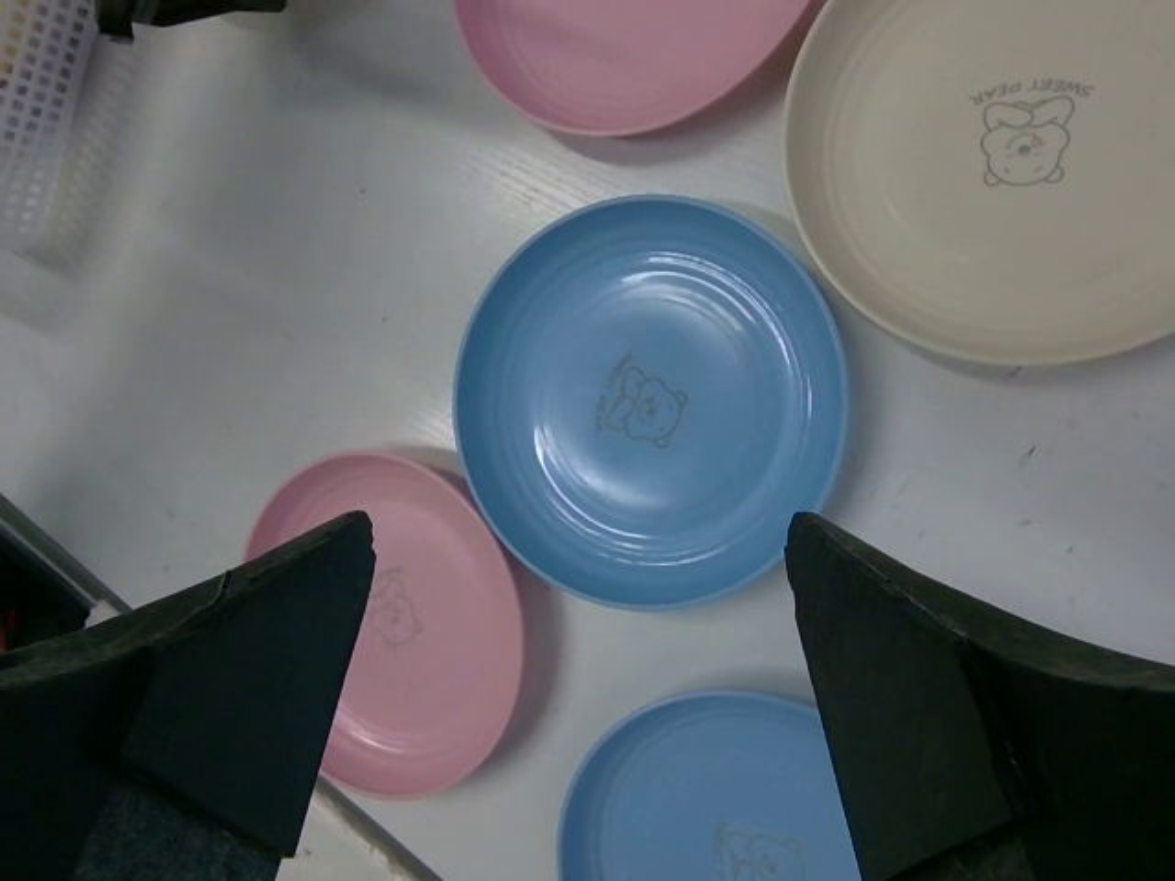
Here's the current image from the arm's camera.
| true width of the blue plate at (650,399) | 19.6 centimetres |
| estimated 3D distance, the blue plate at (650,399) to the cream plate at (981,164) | 17.9 centimetres |
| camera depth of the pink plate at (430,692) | 42.0 centimetres |
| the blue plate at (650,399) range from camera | 36.5 centimetres |
